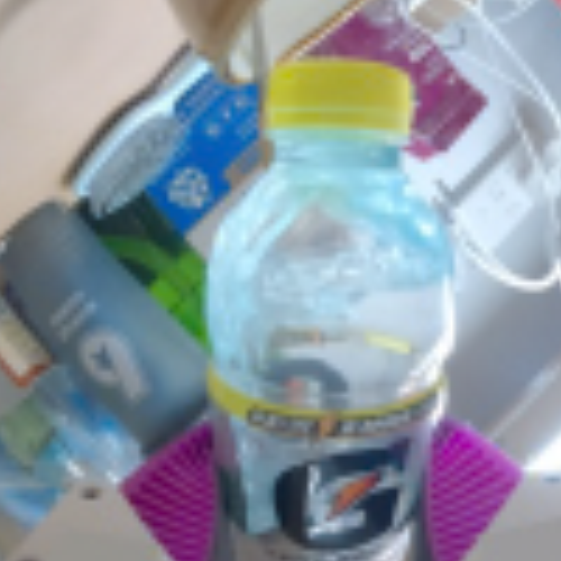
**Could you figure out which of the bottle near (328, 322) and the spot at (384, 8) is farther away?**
The spot at (384, 8)

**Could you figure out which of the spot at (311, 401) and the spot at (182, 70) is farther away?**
The spot at (182, 70)

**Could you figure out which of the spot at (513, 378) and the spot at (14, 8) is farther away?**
The spot at (513, 378)

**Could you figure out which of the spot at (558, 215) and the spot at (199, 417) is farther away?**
The spot at (558, 215)

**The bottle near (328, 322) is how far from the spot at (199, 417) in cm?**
Approximately 24.8cm

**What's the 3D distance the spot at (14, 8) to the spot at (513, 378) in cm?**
Approximately 71.6cm

